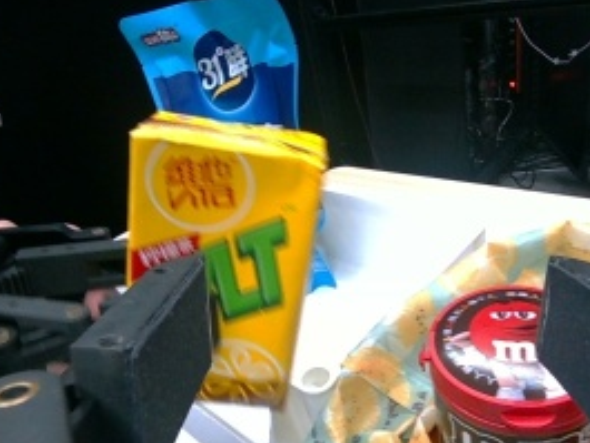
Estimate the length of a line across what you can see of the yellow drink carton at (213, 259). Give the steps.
Actual size ≈ 5.3 cm
Edge pixels: (128, 247), (308, 273)
Apparent size = √((308 - 128)² + (273 - 247)²) = 182 px
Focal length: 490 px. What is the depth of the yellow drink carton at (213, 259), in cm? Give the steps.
Distance = focal length · actual size / apparent size = 490 · 5.3 / 182 = 14.3 cm
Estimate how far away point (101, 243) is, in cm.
22.3
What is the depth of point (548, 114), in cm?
185.0
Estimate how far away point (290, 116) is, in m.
0.362
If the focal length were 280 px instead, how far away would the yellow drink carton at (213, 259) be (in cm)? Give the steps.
Distance = focal length · actual size / apparent size = 280 · 5.3 / 182 = 8.2 cm
